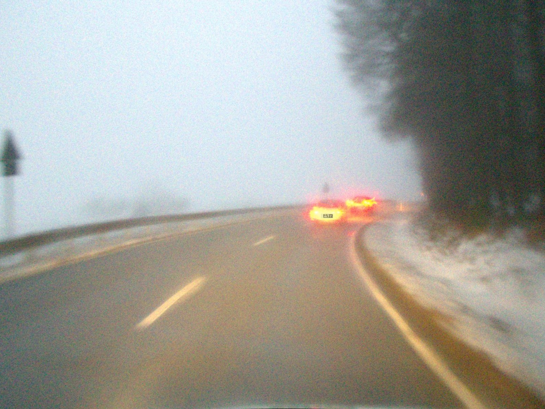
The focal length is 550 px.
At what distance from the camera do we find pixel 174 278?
10.4 m

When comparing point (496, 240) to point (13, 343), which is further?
point (496, 240)

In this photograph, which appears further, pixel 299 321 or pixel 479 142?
pixel 479 142

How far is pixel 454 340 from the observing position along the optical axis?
6168 mm

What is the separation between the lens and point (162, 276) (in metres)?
10.8

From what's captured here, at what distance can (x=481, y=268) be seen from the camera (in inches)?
510

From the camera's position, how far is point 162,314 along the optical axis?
288 inches

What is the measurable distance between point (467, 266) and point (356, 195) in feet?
94.9

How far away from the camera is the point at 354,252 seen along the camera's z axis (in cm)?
1613

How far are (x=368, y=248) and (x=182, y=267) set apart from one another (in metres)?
7.24

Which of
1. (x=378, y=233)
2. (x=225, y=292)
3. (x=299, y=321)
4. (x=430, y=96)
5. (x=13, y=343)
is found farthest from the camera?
(x=378, y=233)

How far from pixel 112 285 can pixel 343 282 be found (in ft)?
13.9

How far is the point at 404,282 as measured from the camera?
10031 millimetres

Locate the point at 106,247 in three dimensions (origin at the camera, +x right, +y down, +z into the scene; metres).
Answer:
(-4.78, 1.18, 15.93)

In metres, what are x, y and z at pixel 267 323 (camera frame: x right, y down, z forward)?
(-0.06, 1.42, 6.94)

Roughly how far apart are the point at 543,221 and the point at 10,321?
12579 mm

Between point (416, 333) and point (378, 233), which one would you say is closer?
point (416, 333)

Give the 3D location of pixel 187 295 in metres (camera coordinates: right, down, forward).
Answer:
(-1.37, 1.39, 8.88)

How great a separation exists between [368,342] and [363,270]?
642 cm

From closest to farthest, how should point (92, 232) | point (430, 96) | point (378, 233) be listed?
point (92, 232)
point (430, 96)
point (378, 233)

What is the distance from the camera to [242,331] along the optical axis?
254 inches

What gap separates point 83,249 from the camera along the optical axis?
49.4 feet

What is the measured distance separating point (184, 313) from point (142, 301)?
1.00 m
